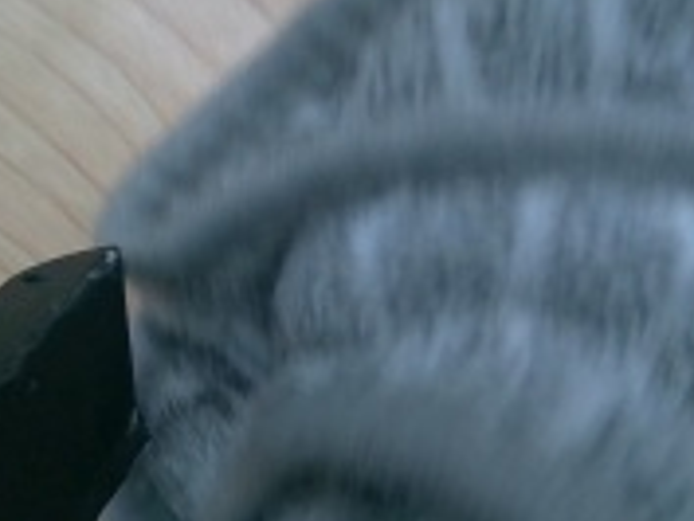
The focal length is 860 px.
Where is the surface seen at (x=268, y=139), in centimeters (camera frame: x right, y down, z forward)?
(-1.2, -1.9, 13.6)

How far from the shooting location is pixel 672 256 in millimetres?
112

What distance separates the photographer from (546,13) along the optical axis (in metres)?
0.137

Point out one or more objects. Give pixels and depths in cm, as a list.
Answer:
- cloth (582, 166): 12.2 cm

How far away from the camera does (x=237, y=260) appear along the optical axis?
0.127 meters

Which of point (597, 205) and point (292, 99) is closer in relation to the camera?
point (597, 205)

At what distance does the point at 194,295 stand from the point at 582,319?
56 millimetres

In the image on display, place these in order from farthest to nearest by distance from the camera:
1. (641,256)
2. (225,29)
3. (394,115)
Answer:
(225,29) > (394,115) > (641,256)

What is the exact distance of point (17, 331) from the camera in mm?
77

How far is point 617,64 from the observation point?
131mm

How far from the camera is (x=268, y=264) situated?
4.97 inches

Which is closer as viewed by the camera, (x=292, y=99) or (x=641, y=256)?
(x=641, y=256)

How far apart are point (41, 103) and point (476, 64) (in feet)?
0.253

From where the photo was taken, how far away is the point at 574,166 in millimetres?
122

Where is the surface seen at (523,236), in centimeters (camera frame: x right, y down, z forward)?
(2.4, -0.3, 11.7)

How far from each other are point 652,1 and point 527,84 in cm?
2.6

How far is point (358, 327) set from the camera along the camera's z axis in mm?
113

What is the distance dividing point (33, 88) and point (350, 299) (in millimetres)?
77
